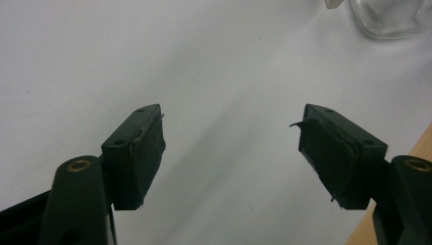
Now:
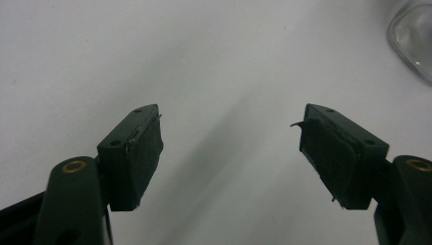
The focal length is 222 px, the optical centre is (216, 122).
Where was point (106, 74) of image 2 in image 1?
[104, 83]
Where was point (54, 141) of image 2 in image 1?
[61, 141]
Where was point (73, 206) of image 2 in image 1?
on the gripper
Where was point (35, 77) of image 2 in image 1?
[45, 88]
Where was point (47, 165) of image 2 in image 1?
[55, 162]
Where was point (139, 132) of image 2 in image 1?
on the gripper
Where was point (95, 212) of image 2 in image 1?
on the gripper
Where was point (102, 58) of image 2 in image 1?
[100, 70]
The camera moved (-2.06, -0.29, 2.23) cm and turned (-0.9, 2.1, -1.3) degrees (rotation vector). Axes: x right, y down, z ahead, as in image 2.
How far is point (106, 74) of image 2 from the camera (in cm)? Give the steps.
Match in image 1: (104, 83)
Lens distortion: small
Without the rotation = (104, 83) rotated by (0.9, -2.1, 1.3) degrees = (94, 76)
Disparity in x = 94 - 106 = -12 px
Pixels from centre = 94 - 216 = -122 px
Depth = (focal length · move right - pixels from centre · move ahead) / disparity = (222 · (-2.06) - (-122) · 2.23) / (-12) = (-457.32 - (-272.06)) / (-12) = -185.26 / (-12) = 15.4 cm
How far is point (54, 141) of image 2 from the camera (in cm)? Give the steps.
Match in image 1: (61, 141)
Lens distortion: small
Without the rotation = (61, 141) rotated by (0.9, -2.1, 1.3) degrees = (48, 134)
Disparity in y = 134 - 141 = -7 px, too small to triangulate
Depth by eye ≈ 14.7 cm
